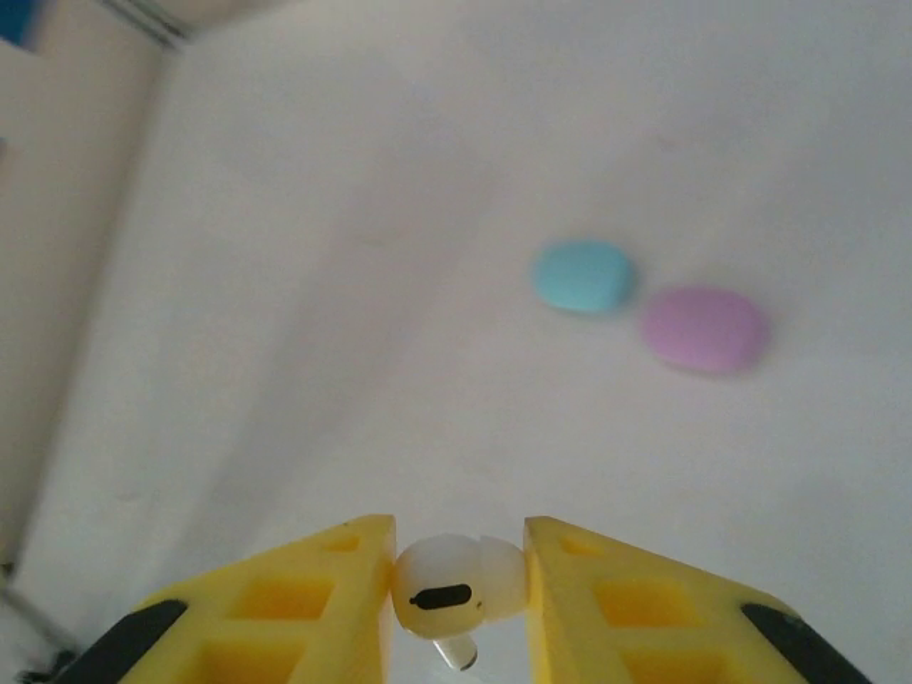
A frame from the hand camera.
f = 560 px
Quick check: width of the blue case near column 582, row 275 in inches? 2.4 inches
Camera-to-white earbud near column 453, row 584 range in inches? 3.2 inches
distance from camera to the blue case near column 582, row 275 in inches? 12.7 inches
